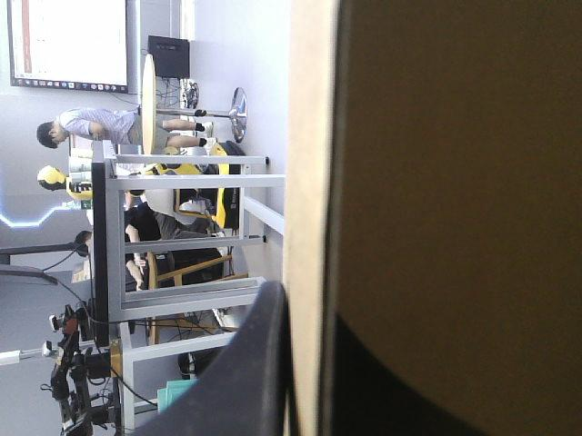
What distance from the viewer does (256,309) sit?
99 mm

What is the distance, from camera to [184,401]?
67 millimetres

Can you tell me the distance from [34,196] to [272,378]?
17.887ft

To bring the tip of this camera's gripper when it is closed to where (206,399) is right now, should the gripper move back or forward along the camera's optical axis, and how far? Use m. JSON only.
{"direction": "back", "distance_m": 0.053}

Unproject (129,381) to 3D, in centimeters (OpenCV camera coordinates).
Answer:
(-103.7, 122.2, 298.1)

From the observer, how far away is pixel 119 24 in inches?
197.38

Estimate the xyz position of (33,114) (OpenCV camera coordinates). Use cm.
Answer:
(-265.5, -84.5, 474.4)

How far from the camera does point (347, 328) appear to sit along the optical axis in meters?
0.087

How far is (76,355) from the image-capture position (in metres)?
2.850

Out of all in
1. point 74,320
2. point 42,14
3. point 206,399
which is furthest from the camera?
point 42,14

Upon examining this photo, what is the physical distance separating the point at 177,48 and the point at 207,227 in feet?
7.055

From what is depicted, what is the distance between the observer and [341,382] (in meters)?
0.071

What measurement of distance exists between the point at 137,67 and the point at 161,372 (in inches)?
133.65

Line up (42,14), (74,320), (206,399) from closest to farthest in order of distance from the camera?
(206,399), (74,320), (42,14)

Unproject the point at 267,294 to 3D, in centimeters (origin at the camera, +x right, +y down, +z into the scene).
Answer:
(-0.5, 2.4, 10.6)

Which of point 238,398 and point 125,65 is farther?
point 125,65

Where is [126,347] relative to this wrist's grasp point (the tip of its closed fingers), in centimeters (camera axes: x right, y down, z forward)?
(-105.7, 96.9, 285.9)

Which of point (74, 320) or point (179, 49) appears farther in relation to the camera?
point (179, 49)

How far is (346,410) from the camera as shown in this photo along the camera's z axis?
6.3 cm

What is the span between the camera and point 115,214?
103.51 inches

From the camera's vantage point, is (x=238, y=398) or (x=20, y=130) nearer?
(x=238, y=398)

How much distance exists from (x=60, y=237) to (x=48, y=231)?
0.136 metres

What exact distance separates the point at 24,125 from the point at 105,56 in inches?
44.04

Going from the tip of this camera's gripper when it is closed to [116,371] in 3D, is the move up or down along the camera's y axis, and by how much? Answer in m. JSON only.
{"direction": "down", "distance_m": 1.115}

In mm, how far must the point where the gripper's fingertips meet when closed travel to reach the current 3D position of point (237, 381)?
48

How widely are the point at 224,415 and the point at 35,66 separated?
5.523 metres

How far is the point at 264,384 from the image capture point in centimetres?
7.1
